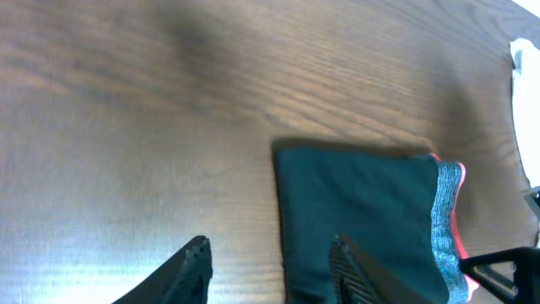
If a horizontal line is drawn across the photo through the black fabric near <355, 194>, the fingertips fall below it.
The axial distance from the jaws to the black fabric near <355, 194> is 19 centimetres.
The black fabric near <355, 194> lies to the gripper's right.
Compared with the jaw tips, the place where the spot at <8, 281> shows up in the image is lower.
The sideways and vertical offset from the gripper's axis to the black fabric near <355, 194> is 10 centimetres right and 11 centimetres down.
